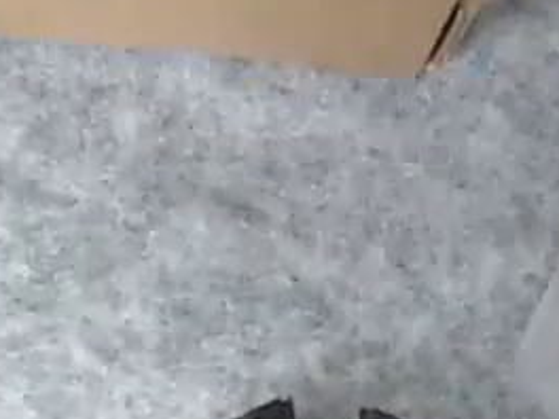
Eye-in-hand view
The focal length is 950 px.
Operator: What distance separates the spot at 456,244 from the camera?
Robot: 0.142 m
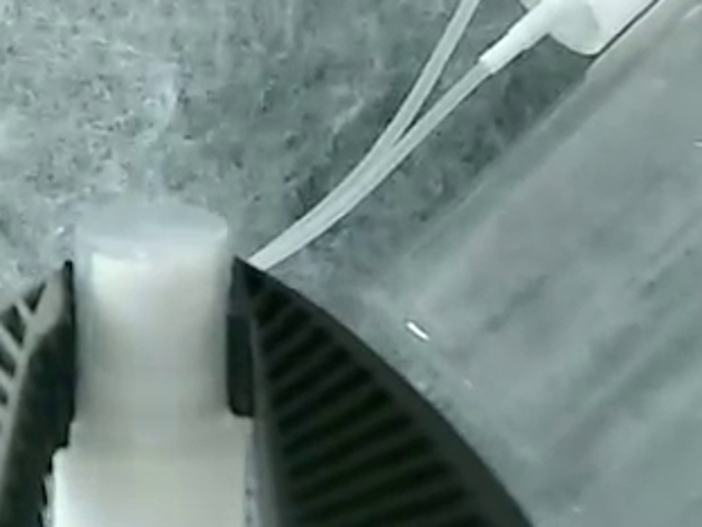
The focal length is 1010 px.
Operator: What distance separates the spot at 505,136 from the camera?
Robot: 0.198 m
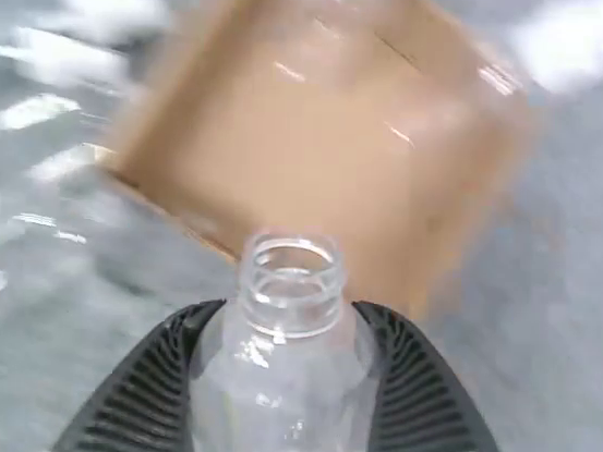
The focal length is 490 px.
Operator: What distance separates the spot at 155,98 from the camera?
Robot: 0.253 m
